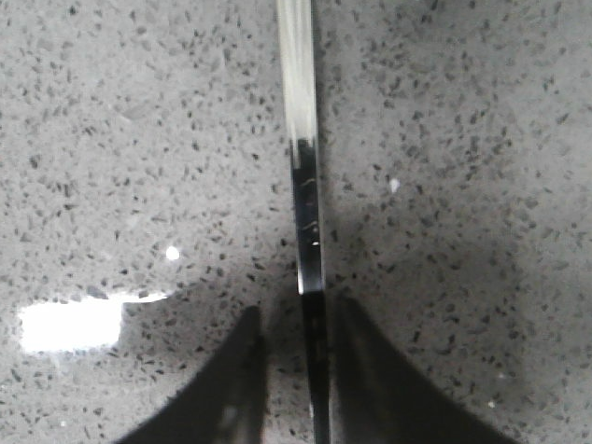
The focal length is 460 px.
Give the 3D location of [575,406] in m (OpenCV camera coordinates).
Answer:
(0.078, 0.052, 0.131)

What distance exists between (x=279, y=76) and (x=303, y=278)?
5.5cm

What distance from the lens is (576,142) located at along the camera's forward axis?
0.125m

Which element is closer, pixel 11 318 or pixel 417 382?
pixel 417 382

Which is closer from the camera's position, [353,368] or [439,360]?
[353,368]

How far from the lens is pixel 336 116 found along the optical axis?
0.124 meters

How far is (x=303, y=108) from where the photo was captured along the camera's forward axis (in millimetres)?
122

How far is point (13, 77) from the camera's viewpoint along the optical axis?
122 mm

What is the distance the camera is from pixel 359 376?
87 mm

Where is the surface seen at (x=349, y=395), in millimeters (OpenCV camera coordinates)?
(12, 38, 102)

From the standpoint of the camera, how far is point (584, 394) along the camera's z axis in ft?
0.430

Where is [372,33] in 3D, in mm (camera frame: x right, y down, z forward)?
(20, -50, 122)

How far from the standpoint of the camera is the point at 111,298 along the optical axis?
0.418ft

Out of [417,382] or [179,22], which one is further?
[179,22]

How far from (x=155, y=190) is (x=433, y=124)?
0.077 m

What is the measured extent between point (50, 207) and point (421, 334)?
0.107 metres

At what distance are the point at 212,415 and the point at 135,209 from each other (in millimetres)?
72

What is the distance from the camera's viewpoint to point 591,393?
0.131 metres

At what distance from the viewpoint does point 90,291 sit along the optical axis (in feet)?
0.417

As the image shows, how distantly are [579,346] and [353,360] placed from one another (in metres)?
0.078

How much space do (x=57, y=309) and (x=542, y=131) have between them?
5.52 inches
